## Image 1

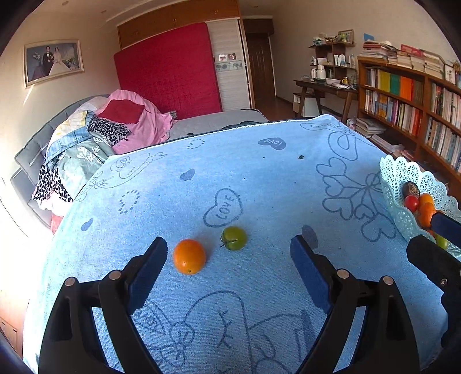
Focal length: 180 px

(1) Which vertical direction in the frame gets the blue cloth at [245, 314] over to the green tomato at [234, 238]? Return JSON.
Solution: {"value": "up"}
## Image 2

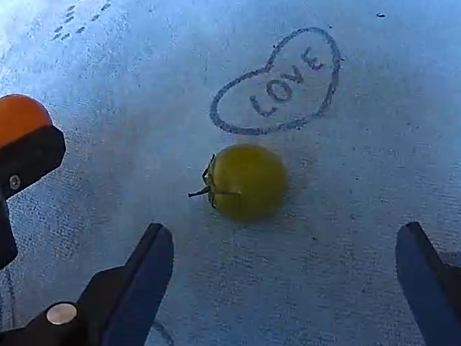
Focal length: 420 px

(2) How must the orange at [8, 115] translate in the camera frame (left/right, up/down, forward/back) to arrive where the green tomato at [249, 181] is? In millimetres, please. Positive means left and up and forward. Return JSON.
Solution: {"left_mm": -102, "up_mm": -24, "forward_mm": 0}
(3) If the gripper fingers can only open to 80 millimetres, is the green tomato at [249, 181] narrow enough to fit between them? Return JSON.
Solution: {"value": true}
